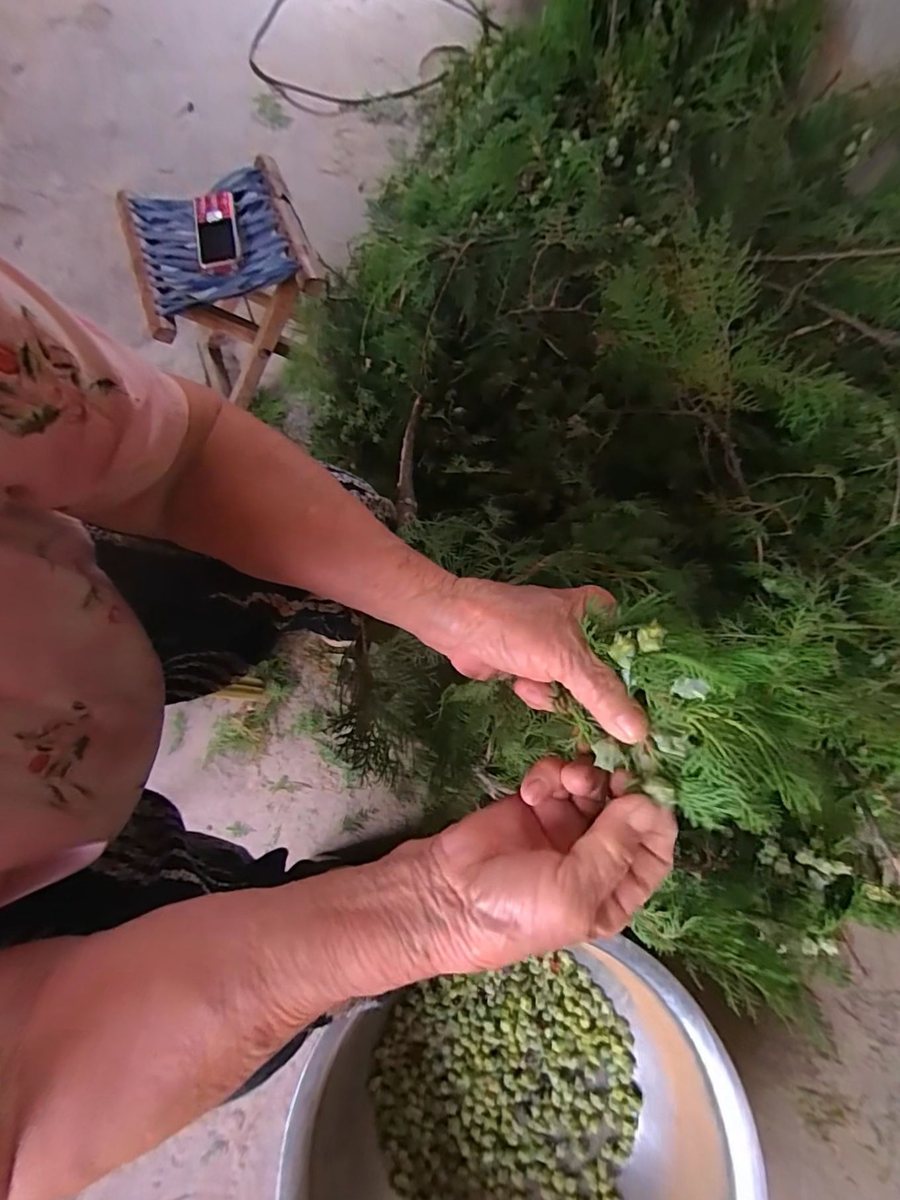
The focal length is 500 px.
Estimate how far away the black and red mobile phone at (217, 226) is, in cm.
69.1
